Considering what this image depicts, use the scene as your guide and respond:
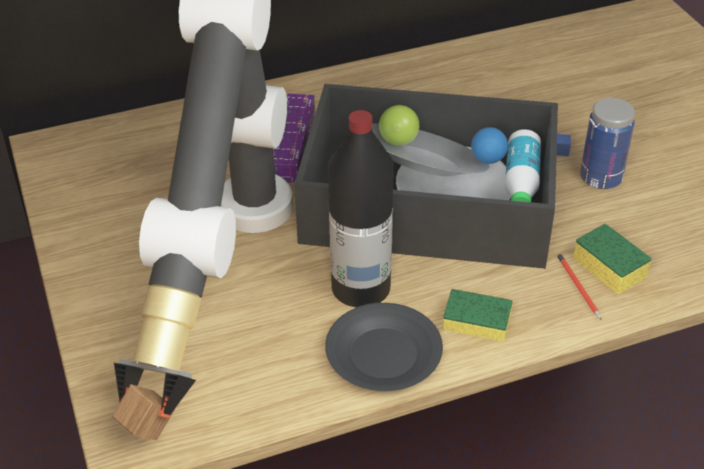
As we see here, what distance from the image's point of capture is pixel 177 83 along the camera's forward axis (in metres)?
2.017

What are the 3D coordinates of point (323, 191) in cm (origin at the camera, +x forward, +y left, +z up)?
(161.7, 4.3, 6.3)

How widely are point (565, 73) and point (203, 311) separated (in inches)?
33.61

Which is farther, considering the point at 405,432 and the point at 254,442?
the point at 405,432

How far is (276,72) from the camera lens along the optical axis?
2079 millimetres

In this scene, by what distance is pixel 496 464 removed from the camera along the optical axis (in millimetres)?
2527

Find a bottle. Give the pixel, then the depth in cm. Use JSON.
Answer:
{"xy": [523, 165], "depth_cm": 167.3}

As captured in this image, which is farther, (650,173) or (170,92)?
(170,92)

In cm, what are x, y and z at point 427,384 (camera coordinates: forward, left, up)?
(149.2, -10.2, -20.4)

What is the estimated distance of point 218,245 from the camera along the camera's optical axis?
53.77 inches

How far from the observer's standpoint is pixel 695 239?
1.699m

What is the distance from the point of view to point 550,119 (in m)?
1.755

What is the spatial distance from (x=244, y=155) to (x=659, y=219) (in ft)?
2.162

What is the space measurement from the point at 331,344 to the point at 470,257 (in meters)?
0.275

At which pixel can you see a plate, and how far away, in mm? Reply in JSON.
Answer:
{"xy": [383, 346], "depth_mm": 1536}

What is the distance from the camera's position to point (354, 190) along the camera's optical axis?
144.6cm

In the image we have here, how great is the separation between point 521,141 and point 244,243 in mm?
461

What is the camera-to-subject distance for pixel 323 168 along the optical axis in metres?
1.816
